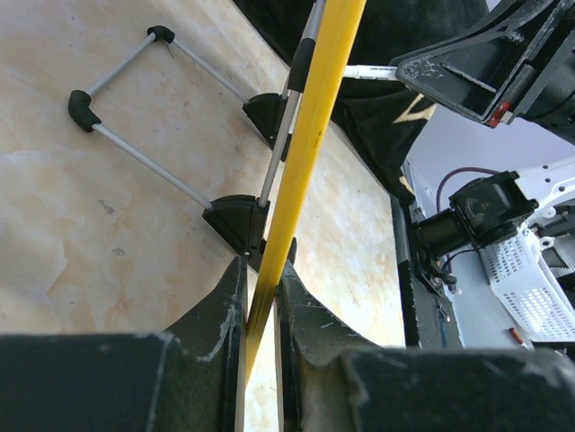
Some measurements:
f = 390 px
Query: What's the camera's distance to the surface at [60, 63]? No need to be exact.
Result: 22 centimetres from the camera.
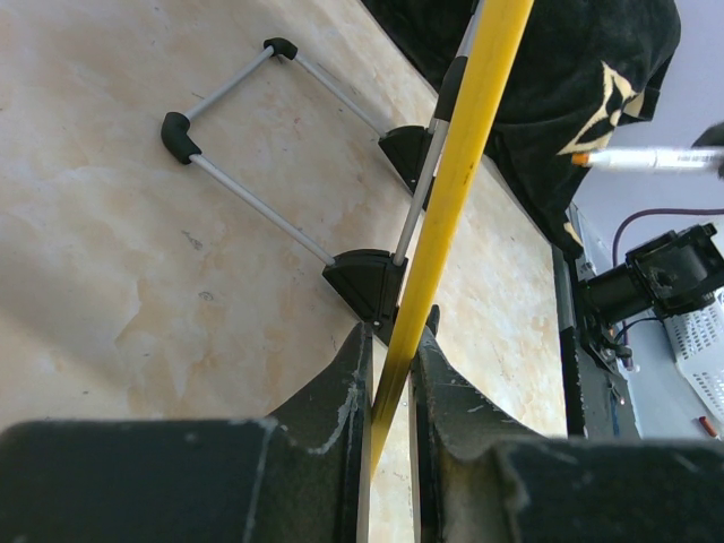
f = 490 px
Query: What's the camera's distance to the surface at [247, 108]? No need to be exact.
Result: 28 centimetres from the camera.
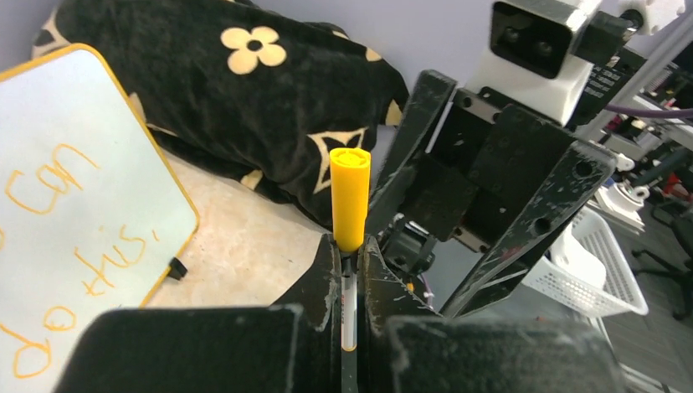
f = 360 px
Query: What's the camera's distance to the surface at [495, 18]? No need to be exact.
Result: 18 centimetres from the camera.
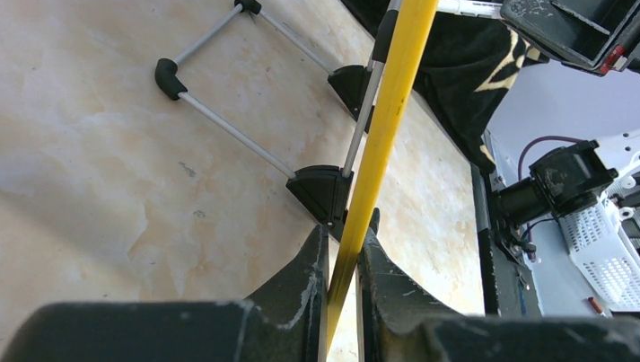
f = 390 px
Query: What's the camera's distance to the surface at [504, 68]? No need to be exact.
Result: 55 centimetres from the camera.
